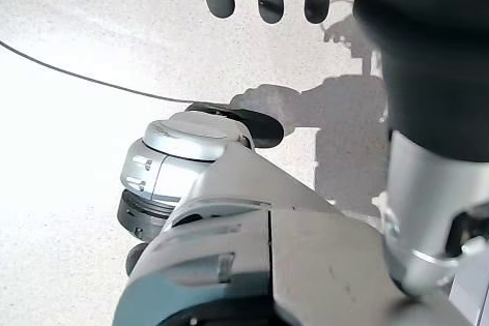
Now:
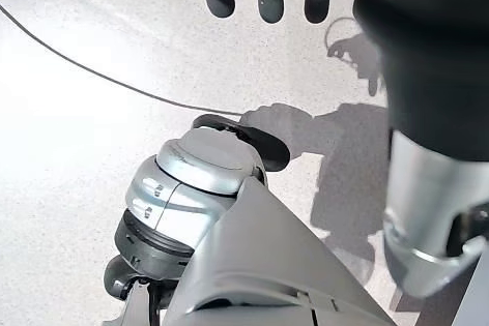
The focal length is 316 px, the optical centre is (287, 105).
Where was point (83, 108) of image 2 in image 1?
[74, 115]
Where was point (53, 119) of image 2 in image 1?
[47, 130]
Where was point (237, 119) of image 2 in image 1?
[227, 103]
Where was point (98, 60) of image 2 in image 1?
[80, 66]
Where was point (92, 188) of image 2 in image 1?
[98, 191]
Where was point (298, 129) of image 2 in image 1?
[288, 105]
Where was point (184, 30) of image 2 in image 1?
[159, 24]
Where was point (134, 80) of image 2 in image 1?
[118, 80]
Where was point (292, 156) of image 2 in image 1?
[286, 132]
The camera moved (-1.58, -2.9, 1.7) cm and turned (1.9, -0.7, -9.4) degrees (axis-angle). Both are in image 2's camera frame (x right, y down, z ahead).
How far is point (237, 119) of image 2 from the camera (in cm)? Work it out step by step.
Match in image 1: (227, 103)
Lens distortion: small
Corrected for the turn = (227, 103) rotated by (-1.9, 0.7, 9.4) degrees = (231, 104)
Disparity in y = 104 - 119 = -15 px
Pixels from centre = 104 - 105 = -1 px
Depth = (focal length × move down - pixels from centre × move ahead) / disparity = (316 × (-2.9) - (-1) × 1.7) / (-15) = (-916.4 - (-1.7)) / (-15) = -914.7 / (-15) = 61.0 cm
